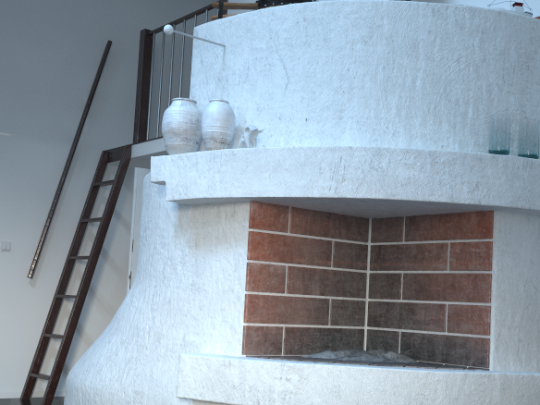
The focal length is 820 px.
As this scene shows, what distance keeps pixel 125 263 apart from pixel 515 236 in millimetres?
4759

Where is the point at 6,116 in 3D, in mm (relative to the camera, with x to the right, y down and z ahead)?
(-2249, -729, 7139)

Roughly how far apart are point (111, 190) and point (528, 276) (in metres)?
4.29

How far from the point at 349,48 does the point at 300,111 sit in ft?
1.18

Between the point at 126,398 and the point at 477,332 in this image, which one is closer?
the point at 477,332

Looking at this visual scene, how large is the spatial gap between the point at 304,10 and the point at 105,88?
4.23 m

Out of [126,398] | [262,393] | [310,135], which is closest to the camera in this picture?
[262,393]

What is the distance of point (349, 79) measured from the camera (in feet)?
12.3

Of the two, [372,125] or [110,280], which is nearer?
[372,125]

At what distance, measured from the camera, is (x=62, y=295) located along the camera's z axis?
279 inches

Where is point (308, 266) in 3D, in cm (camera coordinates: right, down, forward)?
(19, 31, 397)

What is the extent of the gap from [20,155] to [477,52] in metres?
4.64

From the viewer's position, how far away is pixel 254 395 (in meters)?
3.53

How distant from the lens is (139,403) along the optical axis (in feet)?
13.4

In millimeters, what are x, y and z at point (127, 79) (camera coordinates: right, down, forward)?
(-1351, -1166, 7878)

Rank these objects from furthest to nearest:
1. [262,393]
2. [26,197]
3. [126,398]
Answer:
1. [26,197]
2. [126,398]
3. [262,393]

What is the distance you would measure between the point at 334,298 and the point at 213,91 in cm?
119

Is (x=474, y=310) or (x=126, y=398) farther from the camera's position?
(x=126, y=398)

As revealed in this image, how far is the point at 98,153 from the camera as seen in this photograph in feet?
25.1

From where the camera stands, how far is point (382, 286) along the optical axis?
413 cm

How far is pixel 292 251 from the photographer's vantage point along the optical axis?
3.91 metres

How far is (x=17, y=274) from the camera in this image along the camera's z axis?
23.3 feet

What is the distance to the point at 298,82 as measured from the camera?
382cm
